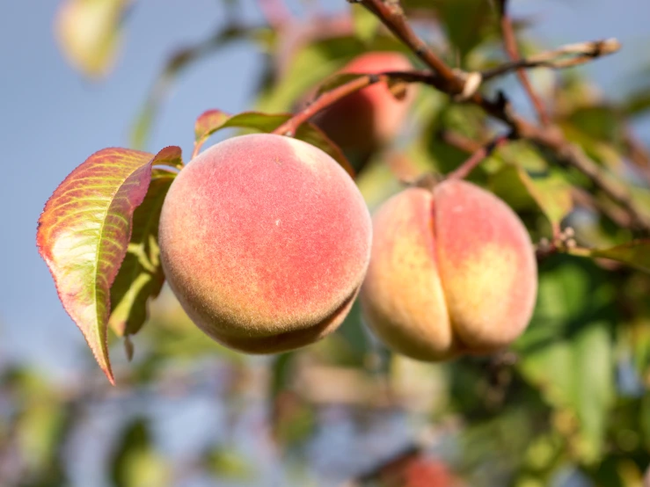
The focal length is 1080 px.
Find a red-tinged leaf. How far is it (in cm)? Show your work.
Location: (92, 237)
Edges: (106, 149), (106, 376)
Size in pixels = 376 - 149 = 227 px
Actual size ≈ 6.8 cm
Depth = focal length × actual size / size in pixels = 1080 × 6.8 / 227 = 32.4 cm
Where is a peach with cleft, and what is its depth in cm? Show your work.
Location: (449, 272)
Edges: (436, 359), (463, 181)
Size in pixels = √((463 - 436)² + (359 - 181)²) = 180 px
Actual size ≈ 6.4 cm
Depth = focal length × actual size / size in pixels = 1080 × 6.4 / 180 = 38.4 cm
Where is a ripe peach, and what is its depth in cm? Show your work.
Location: (265, 243)
Edges: (238, 137), (291, 348)
Size in pixels = √((291 - 238)² + (348 - 137)²) = 218 px
Actual size ≈ 6.6 cm
Depth = focal length × actual size / size in pixels = 1080 × 6.6 / 218 = 32.7 cm
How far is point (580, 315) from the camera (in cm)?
48.0
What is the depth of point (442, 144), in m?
0.564
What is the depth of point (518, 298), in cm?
38.6
